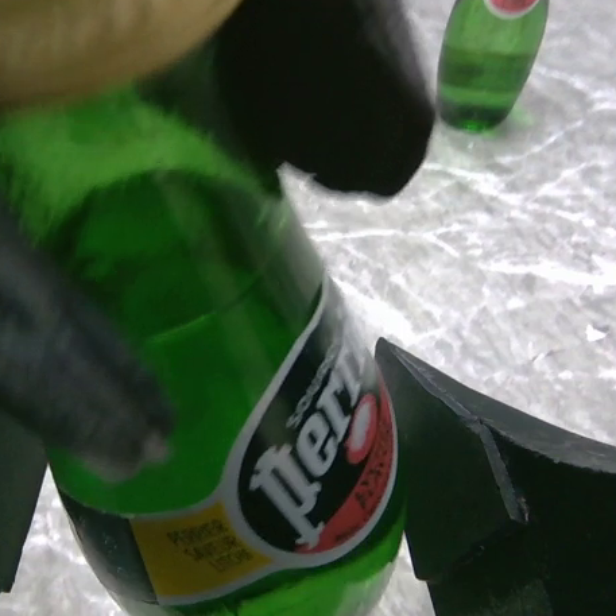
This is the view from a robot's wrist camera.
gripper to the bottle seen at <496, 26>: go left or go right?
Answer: Right
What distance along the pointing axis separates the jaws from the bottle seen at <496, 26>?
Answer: 29.0 cm
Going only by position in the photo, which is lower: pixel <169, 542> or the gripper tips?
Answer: Pixel <169, 542>
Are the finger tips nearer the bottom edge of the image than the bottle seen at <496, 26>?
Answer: Yes
